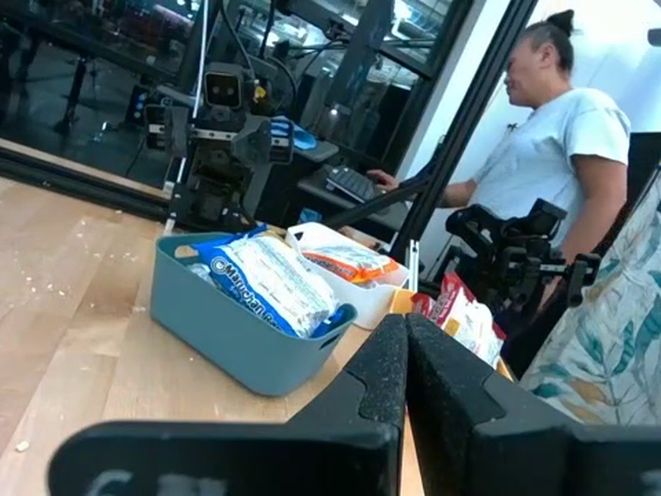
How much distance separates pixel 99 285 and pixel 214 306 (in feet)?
0.52

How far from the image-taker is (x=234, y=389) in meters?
0.43

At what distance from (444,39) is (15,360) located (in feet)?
11.46

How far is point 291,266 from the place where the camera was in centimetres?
45.9

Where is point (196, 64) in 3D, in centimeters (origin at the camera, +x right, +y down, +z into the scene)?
(-34.3, -47.2, 116.6)

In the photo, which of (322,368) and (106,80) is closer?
(322,368)

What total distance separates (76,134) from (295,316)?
11.265 feet

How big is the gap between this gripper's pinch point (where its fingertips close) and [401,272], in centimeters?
63.2

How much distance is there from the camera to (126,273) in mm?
548

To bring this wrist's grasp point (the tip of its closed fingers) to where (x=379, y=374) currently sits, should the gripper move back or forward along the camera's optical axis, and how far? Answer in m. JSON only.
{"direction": "back", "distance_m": 0.037}

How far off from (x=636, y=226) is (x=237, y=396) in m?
2.40

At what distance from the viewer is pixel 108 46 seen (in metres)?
3.12

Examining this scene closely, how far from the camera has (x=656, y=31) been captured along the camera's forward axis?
2372 millimetres

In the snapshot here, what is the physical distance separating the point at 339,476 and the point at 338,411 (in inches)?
0.99

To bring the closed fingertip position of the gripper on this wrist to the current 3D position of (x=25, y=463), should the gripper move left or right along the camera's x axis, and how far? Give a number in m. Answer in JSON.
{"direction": "left", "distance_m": 0.207}

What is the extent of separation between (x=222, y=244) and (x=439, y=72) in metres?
3.29

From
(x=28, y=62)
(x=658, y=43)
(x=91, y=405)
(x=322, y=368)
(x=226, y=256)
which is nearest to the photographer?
(x=91, y=405)

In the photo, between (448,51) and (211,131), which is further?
(448,51)

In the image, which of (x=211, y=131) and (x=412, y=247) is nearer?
(x=211, y=131)

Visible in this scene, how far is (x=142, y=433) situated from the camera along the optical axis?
0.04 metres

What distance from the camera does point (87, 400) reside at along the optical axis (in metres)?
0.35

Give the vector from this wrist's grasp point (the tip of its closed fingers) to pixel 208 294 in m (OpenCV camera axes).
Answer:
(-0.132, 0.024, 0.320)

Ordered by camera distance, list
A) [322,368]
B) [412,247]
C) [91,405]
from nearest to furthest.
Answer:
[91,405], [322,368], [412,247]

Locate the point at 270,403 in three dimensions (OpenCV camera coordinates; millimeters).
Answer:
(-57, 150, 432)

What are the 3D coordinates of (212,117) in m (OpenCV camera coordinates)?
(-0.150, -0.167, 0.583)

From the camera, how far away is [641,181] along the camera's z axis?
86.64 inches

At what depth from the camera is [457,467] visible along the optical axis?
6.3 cm
